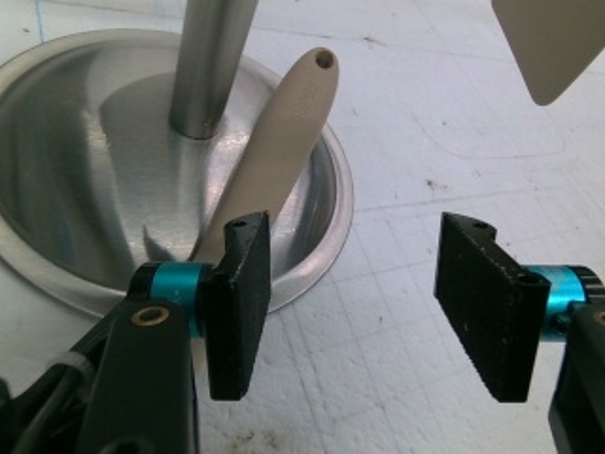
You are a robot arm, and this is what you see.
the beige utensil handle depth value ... 15.2 cm
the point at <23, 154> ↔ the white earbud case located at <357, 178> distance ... no white earbud case in this image
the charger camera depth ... charger not visible
